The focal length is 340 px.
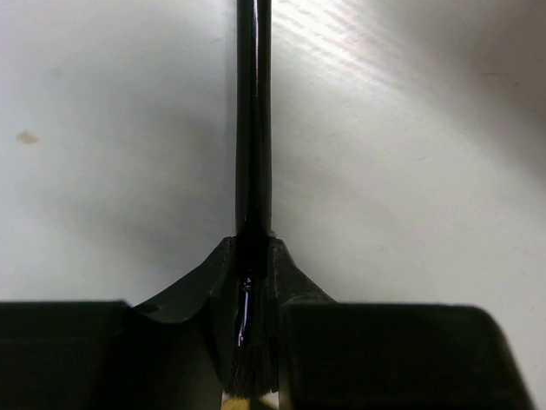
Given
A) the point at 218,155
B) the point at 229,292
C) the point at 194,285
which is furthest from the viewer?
the point at 218,155

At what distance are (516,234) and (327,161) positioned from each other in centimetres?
9.9

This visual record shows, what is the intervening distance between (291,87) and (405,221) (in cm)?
7.9

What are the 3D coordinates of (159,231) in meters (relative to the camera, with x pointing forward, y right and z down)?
(0.152, -0.051, 0.012)

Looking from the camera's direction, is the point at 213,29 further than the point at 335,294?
No

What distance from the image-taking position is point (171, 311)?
0.231 ft

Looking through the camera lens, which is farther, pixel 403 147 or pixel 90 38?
pixel 403 147

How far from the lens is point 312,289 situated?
0.292 feet

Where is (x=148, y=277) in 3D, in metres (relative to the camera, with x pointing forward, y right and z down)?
(0.161, -0.060, 0.035)

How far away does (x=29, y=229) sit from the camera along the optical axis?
0.487ft

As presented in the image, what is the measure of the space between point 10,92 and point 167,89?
0.059m

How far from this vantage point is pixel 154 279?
0.531 ft

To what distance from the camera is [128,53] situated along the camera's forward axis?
12.3 cm

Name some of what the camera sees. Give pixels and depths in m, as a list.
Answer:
- brush handle [253,127]: 0.129 m

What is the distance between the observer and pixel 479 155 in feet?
0.475

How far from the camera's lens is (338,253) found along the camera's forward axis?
0.160m

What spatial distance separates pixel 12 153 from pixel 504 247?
22.2 centimetres

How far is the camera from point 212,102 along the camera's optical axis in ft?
0.430
